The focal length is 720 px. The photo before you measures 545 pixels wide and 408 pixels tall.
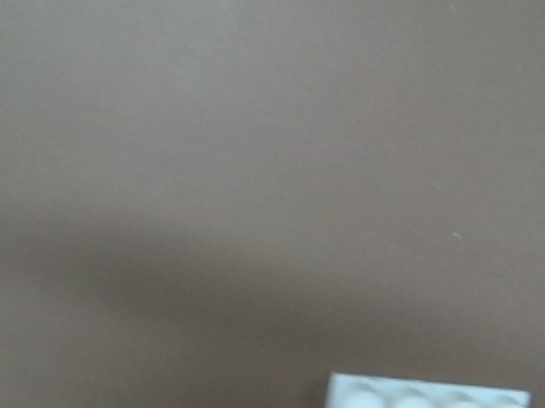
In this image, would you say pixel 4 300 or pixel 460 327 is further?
pixel 460 327

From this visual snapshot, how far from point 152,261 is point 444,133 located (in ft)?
0.609

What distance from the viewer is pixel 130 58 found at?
0.395 meters

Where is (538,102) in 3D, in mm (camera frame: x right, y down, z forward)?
(157, -60, 430)

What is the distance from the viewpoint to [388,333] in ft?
1.433

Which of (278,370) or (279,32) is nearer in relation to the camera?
(279,32)

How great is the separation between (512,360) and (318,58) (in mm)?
225

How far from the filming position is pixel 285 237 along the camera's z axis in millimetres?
420

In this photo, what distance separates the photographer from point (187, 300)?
1.367ft

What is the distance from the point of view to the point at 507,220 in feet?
1.435

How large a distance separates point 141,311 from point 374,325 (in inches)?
5.54

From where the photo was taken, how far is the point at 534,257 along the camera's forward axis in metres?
0.444

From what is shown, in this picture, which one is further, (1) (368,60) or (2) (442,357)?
(2) (442,357)

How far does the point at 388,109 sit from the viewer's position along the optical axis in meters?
0.418

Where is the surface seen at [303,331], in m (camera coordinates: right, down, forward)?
(0.019, 0.077, 0.429)

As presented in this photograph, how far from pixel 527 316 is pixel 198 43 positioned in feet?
0.856

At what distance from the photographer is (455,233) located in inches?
17.07

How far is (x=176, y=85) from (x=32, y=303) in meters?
0.148

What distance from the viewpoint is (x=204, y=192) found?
410 mm

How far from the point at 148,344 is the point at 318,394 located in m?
0.109

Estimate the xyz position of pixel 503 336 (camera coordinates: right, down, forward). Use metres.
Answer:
(0.146, 0.084, 0.448)
